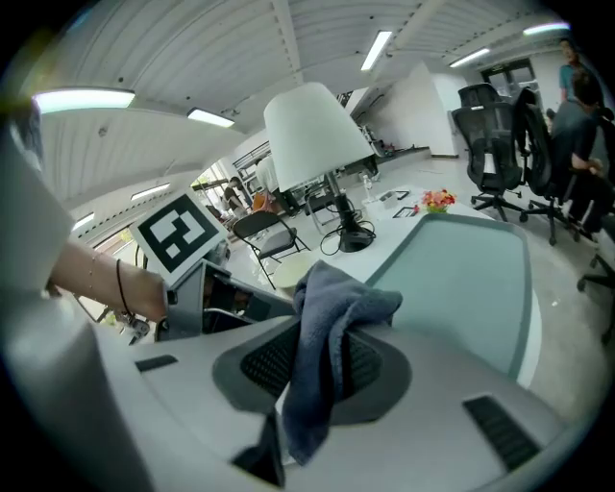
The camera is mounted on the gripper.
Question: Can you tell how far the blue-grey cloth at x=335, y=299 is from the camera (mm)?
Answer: 87 mm

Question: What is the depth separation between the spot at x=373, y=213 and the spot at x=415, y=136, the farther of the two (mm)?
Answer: 2302 mm

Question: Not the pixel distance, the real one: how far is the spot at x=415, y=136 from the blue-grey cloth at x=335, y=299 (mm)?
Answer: 5677 mm

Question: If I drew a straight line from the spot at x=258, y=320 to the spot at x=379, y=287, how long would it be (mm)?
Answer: 201 mm

